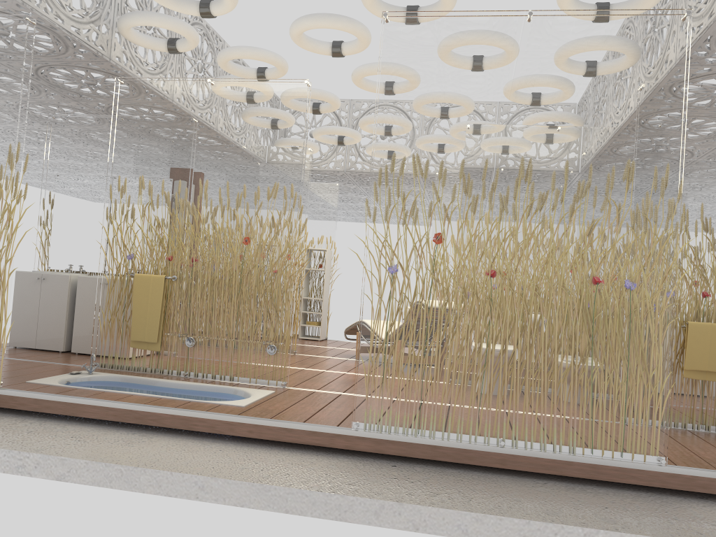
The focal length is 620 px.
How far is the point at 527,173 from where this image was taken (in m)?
3.67

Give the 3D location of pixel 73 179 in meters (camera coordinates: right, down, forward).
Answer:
(-3.21, -1.00, 6.98)

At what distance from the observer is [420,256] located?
148 inches

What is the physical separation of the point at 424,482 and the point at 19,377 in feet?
10.8

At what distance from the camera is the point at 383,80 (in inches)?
152

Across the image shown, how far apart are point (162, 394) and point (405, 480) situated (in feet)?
7.27

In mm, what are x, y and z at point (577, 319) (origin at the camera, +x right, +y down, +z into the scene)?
(1267, 297, 3583)

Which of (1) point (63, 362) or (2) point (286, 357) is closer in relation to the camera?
(2) point (286, 357)

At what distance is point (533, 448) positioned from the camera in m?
3.59

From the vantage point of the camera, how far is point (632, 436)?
3500 millimetres

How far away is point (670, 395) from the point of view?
3.48 metres

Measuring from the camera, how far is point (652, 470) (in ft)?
11.5

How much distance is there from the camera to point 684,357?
4528 millimetres

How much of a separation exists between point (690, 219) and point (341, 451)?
10.2 feet

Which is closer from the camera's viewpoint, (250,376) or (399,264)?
(399,264)

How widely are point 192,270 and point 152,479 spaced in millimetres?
2371

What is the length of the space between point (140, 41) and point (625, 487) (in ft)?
17.7

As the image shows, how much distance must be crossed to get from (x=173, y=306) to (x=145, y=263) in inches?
18.3

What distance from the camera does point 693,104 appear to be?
4699 millimetres

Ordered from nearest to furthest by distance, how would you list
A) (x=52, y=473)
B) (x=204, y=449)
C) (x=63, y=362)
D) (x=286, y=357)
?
(x=52, y=473) → (x=204, y=449) → (x=286, y=357) → (x=63, y=362)

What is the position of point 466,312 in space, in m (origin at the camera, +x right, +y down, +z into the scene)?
(0.64, 0.26, 3.70)

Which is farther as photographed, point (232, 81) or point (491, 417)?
point (232, 81)

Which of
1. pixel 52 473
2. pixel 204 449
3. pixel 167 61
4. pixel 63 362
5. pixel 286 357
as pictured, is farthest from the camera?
pixel 167 61
